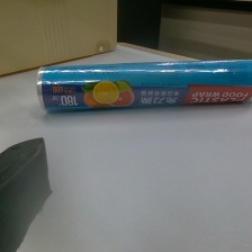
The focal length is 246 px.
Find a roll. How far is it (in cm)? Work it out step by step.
Position in the image: (152, 84)
Endpoints: (150, 62), (152, 106)
Apparent span = sqrt((152 - 150)^2 + (106 - 62)^2) = 44 px
Real span: about 5.9 cm
Depth = focal length * real span / apparent span = 246 * 5.9 / 44 = 33.0 cm
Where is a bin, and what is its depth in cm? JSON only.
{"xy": [22, 29], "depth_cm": 43.2}
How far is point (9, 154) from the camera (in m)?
0.08
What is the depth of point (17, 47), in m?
0.44
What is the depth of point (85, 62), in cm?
52.8
